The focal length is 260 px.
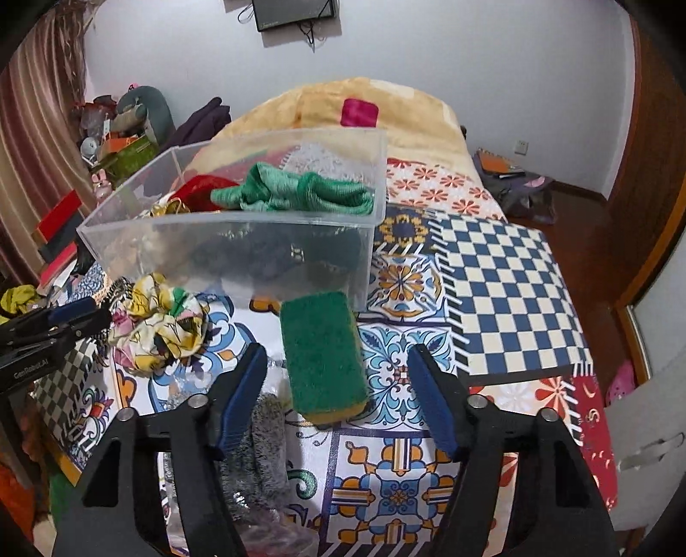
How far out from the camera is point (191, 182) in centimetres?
21.4

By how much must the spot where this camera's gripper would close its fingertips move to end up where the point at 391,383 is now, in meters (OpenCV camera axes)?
(0.030, 0.018, 0.008)

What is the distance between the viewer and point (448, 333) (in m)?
0.155

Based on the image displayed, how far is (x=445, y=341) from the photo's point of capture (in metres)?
0.151

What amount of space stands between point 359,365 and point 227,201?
0.132 metres

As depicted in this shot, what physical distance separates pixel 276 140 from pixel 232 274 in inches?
6.20

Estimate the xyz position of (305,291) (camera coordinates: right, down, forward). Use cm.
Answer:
(-1.8, 0.5, 16.3)

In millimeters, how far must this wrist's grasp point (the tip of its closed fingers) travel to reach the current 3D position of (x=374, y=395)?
30

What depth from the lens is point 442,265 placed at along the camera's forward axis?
193 millimetres

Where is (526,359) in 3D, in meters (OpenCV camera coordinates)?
(0.125, 0.049, 0.135)

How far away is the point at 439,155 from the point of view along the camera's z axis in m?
0.475

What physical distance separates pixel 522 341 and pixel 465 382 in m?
0.055

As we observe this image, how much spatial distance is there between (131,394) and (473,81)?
1.628 m

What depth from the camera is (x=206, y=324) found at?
0.531 feet

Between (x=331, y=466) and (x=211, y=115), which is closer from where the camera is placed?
(x=331, y=466)

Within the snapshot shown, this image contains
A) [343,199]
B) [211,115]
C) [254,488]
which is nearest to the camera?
[254,488]

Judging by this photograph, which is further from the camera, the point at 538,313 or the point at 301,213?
the point at 538,313

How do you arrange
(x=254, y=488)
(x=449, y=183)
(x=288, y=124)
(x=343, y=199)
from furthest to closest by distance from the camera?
1. (x=288, y=124)
2. (x=449, y=183)
3. (x=343, y=199)
4. (x=254, y=488)

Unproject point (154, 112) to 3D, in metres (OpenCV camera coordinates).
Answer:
(-1.128, -1.072, 1.099)

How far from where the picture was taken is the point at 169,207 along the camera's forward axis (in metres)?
0.157

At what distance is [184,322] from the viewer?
5.90 inches

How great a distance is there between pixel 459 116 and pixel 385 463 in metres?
1.557

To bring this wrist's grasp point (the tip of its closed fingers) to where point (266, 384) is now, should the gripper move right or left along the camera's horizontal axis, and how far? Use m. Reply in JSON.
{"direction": "left", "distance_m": 0.039}

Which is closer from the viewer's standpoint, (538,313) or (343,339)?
(343,339)

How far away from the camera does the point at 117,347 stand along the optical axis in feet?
0.453

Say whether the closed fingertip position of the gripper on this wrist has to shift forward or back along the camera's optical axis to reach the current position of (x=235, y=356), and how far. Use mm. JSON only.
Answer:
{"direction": "forward", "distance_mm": 23}

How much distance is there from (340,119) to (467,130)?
1.070 m
